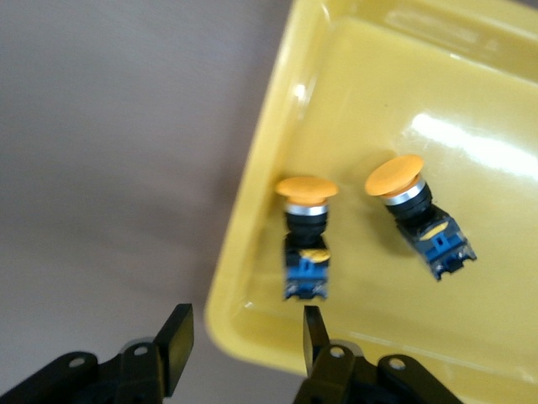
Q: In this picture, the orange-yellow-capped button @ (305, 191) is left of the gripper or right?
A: Right.
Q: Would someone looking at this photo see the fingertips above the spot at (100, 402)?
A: Yes.
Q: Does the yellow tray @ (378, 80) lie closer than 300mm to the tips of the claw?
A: Yes.
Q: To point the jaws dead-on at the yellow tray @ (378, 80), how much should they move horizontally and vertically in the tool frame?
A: Right: 81mm and up: 133mm.
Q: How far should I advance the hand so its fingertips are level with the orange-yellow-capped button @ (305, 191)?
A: 45mm.
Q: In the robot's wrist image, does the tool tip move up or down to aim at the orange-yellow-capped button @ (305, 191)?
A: Up.
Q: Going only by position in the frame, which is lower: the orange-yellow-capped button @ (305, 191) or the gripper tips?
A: The gripper tips.
